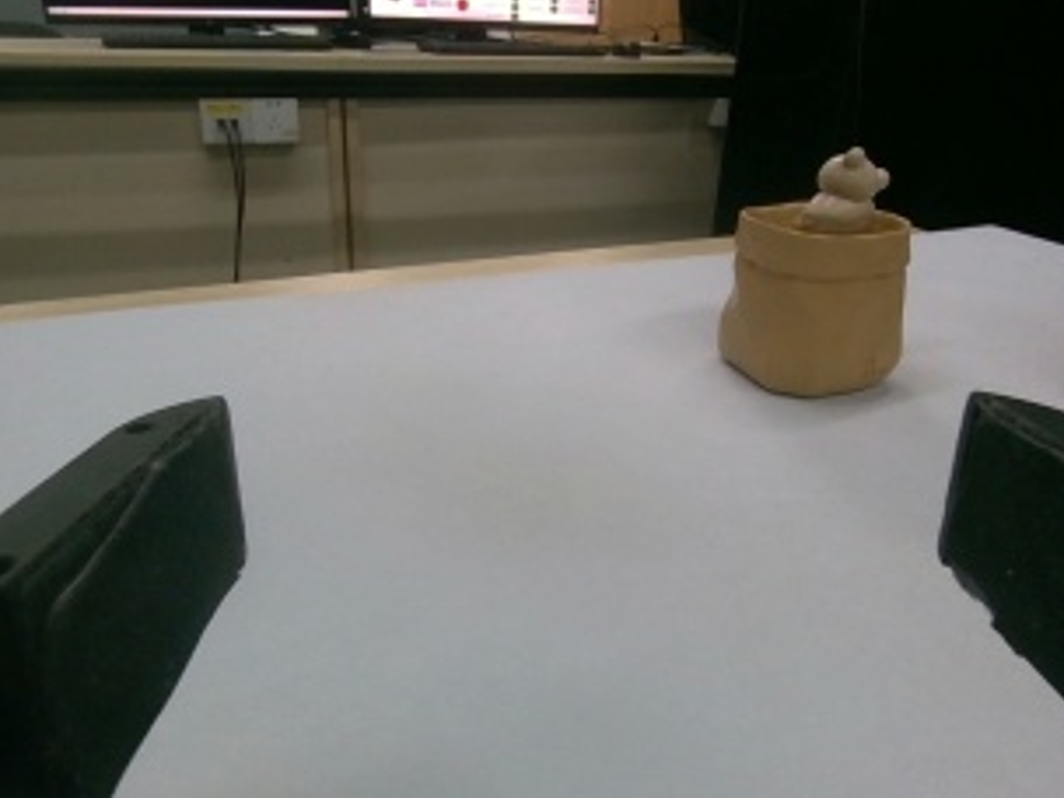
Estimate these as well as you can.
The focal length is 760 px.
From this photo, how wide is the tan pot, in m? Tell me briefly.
0.074 m wide.
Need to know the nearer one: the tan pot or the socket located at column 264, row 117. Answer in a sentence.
The tan pot is closer to the camera.
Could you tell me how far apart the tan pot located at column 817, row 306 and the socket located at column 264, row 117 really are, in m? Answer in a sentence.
That's roughly 1.281 m.
